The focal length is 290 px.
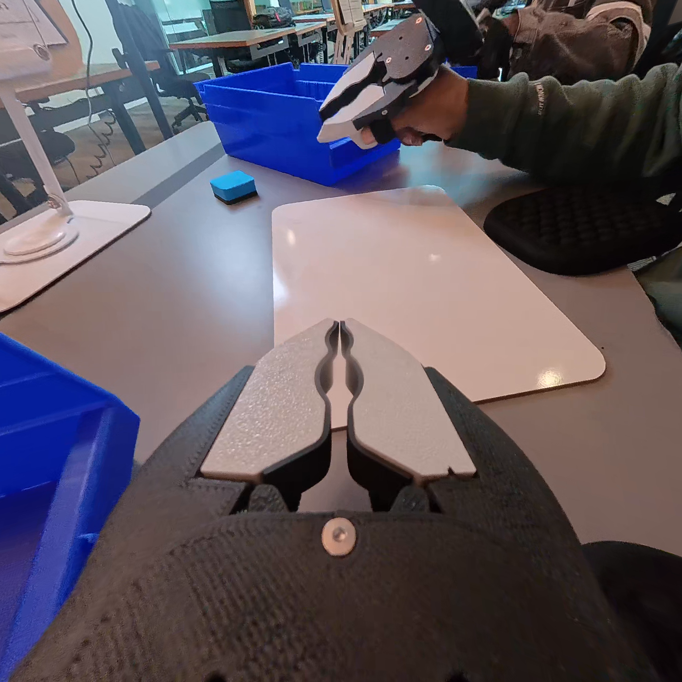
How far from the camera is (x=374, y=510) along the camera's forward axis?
5.93 inches

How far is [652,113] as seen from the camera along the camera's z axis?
28.8cm

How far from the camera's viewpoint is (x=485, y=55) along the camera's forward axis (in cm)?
60.6

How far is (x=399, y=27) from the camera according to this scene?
29.9 cm

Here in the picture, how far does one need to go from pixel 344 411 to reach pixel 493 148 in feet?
1.19

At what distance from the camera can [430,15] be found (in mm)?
254

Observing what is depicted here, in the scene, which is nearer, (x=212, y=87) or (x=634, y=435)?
(x=634, y=435)

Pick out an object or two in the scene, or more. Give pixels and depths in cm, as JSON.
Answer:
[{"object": "black cushion", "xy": [583, 228], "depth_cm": 27.2}, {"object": "blue eraser", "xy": [233, 186], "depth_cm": 38.7}, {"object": "blank whiteboard", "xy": [406, 280], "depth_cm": 26.8}]

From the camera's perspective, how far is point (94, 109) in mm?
1454

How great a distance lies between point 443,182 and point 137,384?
434 millimetres

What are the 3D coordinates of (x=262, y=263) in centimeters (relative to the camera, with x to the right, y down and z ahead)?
(-8.3, -8.1, 30.1)

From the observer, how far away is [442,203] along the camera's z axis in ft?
1.18

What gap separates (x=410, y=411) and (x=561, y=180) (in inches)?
16.83

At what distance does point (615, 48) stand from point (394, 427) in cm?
83.5

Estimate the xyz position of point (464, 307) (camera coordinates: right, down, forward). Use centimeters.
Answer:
(10.4, -2.9, 24.1)

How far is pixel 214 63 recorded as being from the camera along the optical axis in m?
2.66

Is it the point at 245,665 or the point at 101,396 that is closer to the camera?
the point at 245,665

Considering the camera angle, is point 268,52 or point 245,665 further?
point 268,52
